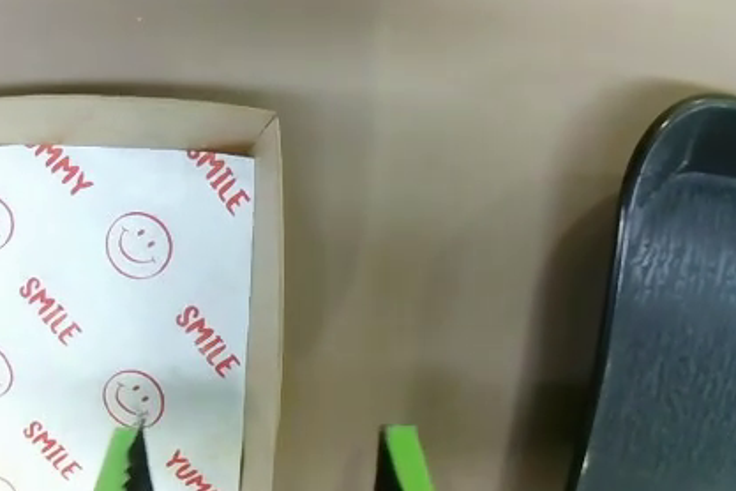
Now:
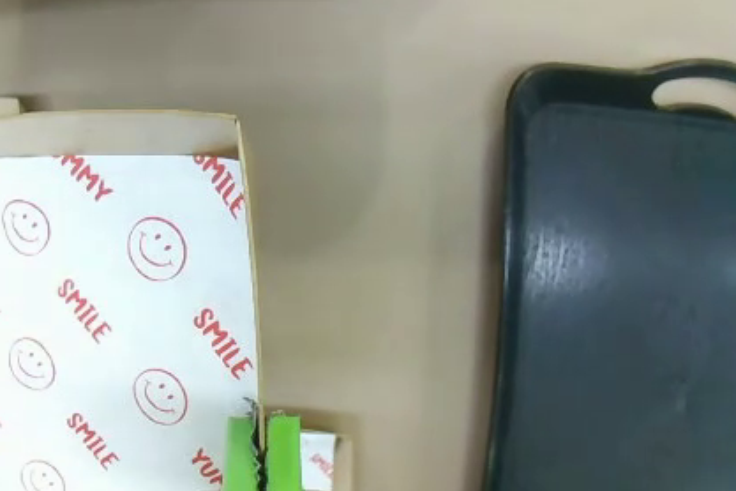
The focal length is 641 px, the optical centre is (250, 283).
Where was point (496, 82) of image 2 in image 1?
[587, 112]
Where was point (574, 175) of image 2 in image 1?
[710, 324]
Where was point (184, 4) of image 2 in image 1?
out of view
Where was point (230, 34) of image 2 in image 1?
out of view
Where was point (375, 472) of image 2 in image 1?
out of view
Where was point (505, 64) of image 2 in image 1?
[608, 73]
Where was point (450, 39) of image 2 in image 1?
[493, 4]
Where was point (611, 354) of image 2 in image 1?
out of view
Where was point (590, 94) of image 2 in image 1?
out of view
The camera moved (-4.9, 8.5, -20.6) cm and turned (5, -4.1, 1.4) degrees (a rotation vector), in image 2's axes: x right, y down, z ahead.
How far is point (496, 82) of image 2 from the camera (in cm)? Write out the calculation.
Same point in image 1: (587, 112)
Lens distortion: too large to triangulate
Depth ≈ 35.0 cm
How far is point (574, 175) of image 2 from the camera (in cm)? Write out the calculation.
Same point in image 1: (710, 324)
Lens distortion: too large to triangulate
Depth ≈ 34.6 cm
